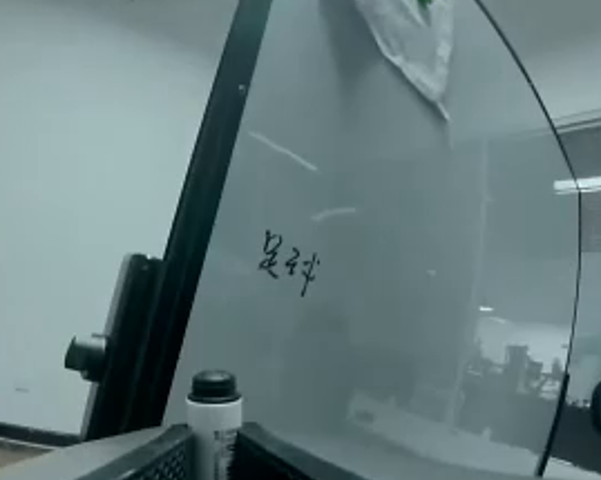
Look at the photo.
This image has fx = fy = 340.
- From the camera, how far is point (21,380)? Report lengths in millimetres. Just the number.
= 1370
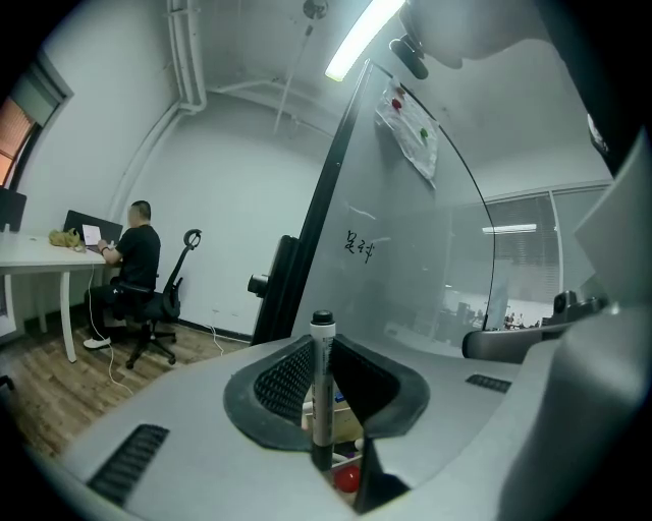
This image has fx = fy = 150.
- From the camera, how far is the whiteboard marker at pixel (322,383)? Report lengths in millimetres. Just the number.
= 97
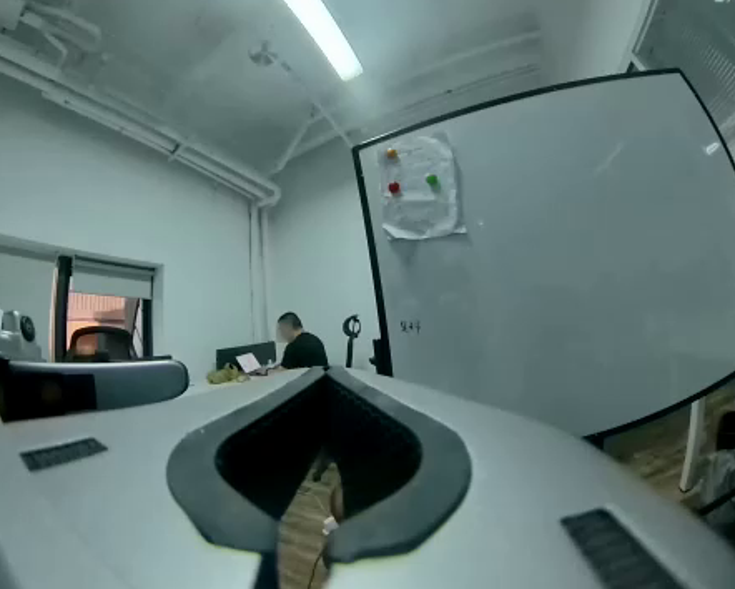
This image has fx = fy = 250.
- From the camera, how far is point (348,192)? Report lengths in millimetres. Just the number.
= 2710
